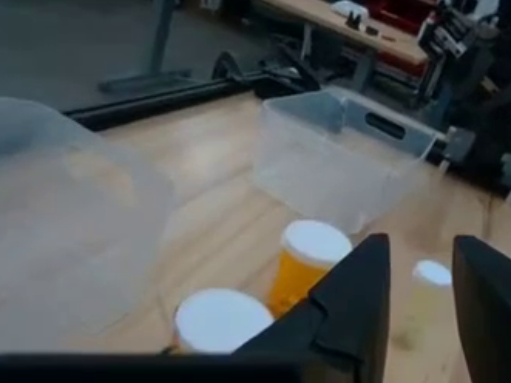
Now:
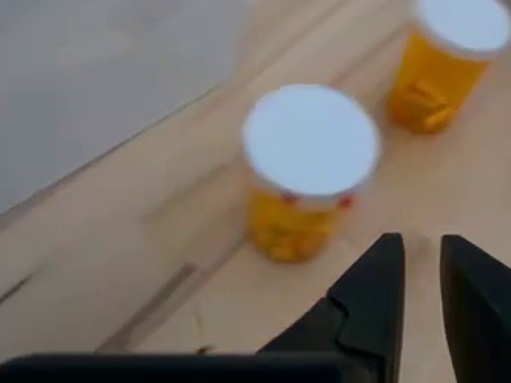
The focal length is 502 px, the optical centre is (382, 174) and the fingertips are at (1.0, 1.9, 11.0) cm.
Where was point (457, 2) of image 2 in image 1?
[314, 231]
